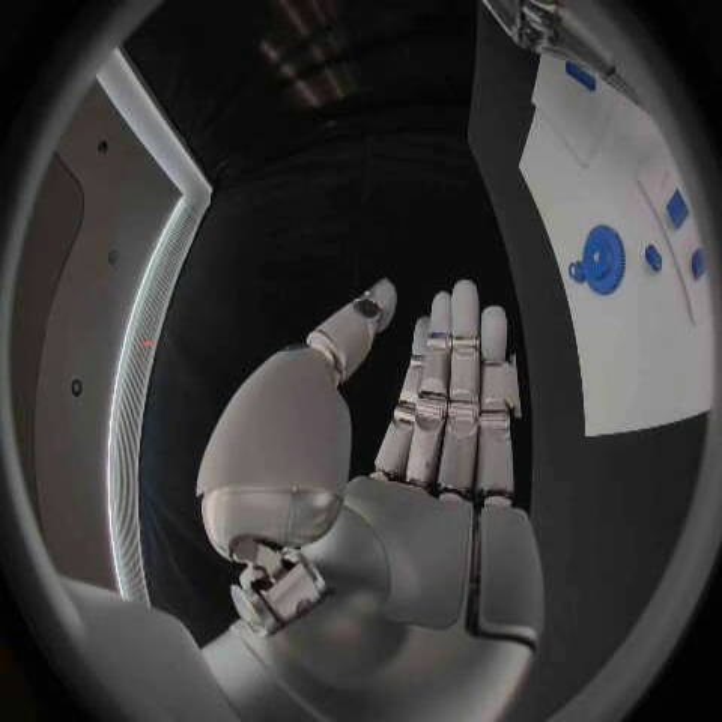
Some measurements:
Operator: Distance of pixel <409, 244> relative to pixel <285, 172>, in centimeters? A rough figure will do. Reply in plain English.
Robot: The distance is about 92 cm.
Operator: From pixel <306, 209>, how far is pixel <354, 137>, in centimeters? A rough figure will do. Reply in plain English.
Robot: Close to 54 cm.
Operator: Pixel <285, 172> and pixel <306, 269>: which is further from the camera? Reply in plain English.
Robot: Pixel <285, 172>, by depth.
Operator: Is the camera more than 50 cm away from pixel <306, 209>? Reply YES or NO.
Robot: YES
